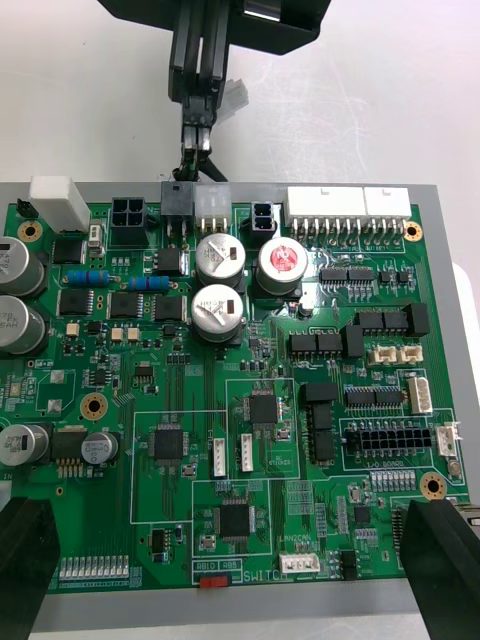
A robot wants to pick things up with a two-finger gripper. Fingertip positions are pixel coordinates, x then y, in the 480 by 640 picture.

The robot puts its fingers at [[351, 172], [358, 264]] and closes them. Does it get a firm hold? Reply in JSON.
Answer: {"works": true}

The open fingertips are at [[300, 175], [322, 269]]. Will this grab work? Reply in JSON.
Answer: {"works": false, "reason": "slips"}

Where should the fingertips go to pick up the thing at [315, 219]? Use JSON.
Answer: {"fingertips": [[333, 176], [349, 259]]}

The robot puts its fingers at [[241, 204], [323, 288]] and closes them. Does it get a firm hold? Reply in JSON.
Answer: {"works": true}

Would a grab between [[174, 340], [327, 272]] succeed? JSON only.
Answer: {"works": true}

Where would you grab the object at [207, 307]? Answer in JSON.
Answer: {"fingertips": [[159, 337], [305, 230]]}

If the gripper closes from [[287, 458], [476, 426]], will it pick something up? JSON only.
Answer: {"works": true}

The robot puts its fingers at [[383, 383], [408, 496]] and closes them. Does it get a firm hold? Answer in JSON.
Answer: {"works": true}

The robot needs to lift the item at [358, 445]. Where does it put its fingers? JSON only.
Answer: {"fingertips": [[378, 396], [391, 483]]}

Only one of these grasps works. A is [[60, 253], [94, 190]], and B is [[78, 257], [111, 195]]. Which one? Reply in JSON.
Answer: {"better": "A", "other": "blocked"}

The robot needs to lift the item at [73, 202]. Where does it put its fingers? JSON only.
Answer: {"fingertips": [[54, 261], [100, 184]]}

